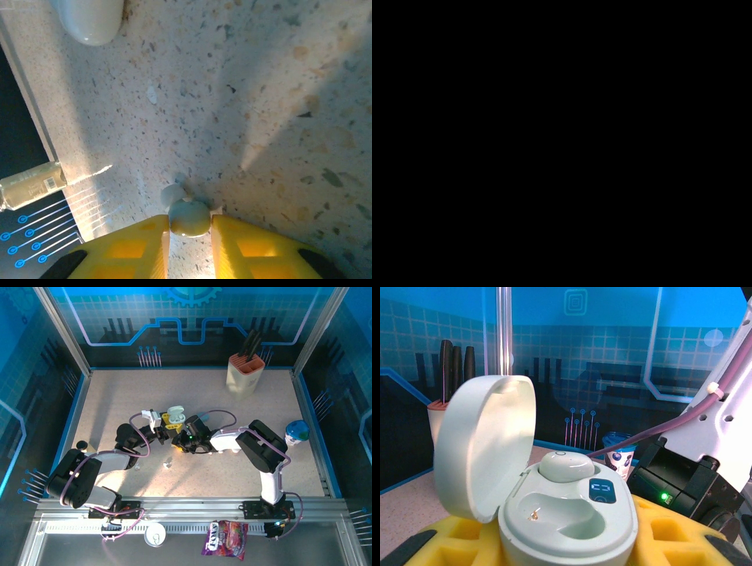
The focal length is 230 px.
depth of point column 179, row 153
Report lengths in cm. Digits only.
9.7
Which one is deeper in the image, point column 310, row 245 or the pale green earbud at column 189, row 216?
pale green earbud at column 189, row 216
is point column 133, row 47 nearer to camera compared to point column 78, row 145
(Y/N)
Y
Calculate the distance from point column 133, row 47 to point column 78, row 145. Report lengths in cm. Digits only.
16.8
